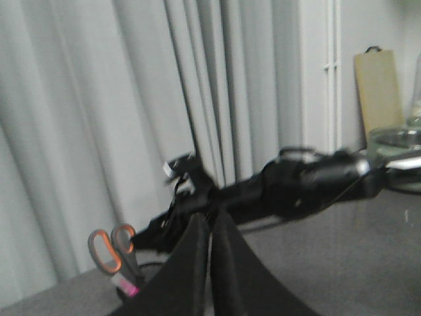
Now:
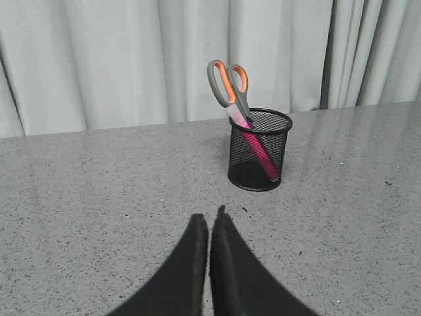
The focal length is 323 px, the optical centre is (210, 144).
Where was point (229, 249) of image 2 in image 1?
on the gripper
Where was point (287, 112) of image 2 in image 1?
hidden
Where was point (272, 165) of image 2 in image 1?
out of view
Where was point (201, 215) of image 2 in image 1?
on the gripper
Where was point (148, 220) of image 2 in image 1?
out of view
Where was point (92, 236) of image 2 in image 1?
out of view
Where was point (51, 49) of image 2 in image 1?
out of view
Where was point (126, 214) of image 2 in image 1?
out of view
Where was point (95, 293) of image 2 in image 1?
out of view
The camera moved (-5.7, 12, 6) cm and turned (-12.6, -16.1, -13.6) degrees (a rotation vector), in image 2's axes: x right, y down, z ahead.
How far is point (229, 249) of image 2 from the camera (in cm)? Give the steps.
In image 1: it moves with the camera, so can't triangulate
Estimated depth ≈ 8.7 cm
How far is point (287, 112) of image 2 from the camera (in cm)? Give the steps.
In image 1: hidden, so can't triangulate
Estimated depth ≈ 75.0 cm
